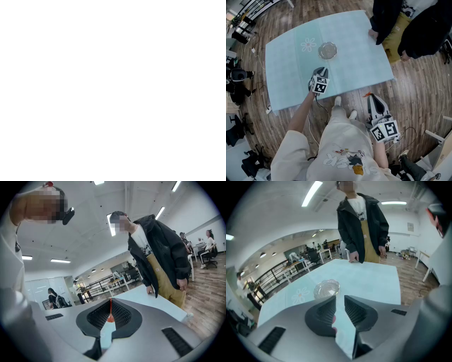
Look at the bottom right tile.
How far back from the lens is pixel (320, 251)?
The depth is 2860 millimetres.
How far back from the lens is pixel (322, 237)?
The depth is 4403 millimetres.
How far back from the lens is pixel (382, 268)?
The depth is 367 millimetres.
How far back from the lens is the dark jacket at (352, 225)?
The depth is 394 millimetres.
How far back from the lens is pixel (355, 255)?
The depth is 505 millimetres.
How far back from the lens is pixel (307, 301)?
The depth is 250 millimetres.
